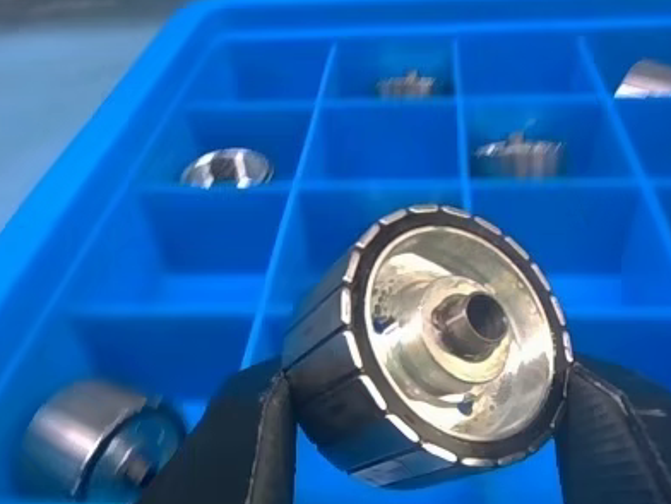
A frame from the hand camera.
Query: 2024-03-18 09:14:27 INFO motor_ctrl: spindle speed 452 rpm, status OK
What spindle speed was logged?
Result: 452 rpm
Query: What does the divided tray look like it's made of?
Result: It looks like it's made of plastic.
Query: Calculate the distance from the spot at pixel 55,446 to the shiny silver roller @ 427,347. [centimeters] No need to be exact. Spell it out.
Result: Nine centimetres
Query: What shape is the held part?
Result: A short cylinder
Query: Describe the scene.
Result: A gripper with dark fingers holds a round metal part with a dark, segmented rim and a hollow shaft in its center. Behind it is a blue tray split into compartments, some empty and some holding other shiny metal parts. The background is slightly blurry.
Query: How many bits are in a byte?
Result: Eight bits
